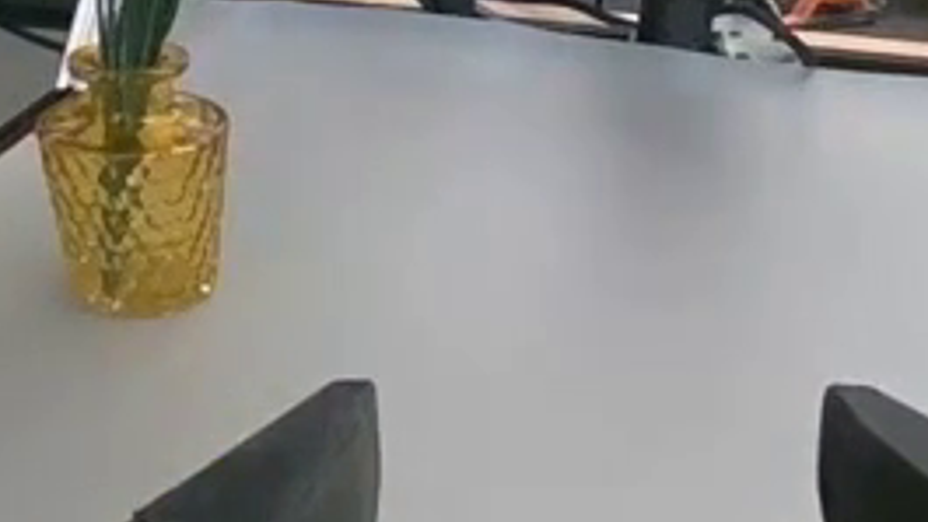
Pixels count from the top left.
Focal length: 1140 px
The yellow vase measures 66 mm across.
